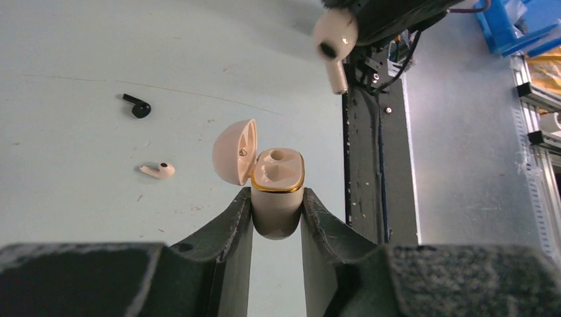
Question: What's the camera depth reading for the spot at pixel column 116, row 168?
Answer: 26.9 cm

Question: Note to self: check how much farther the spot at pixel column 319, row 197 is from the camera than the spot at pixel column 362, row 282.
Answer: 31.4 cm

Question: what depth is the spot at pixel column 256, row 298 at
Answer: 29.5 cm

